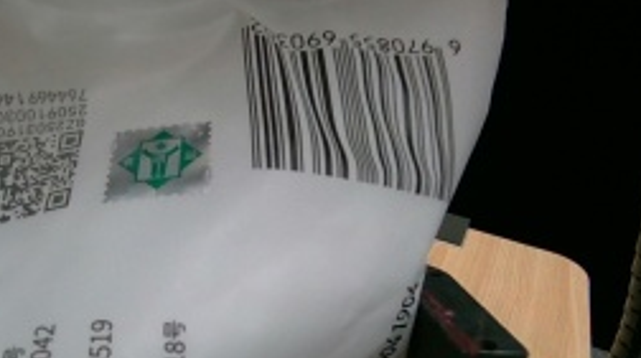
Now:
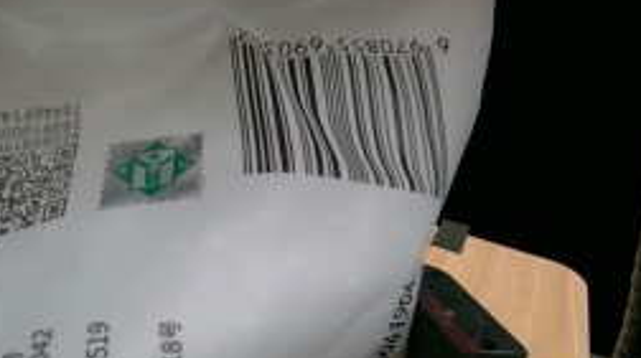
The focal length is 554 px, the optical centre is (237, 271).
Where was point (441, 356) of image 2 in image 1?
on the gripper
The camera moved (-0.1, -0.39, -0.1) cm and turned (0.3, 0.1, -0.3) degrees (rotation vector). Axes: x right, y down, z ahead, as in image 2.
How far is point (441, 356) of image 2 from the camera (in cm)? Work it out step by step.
Same point in image 1: it moves with the camera, so can't triangulate
Estimated depth ≈ 7.8 cm
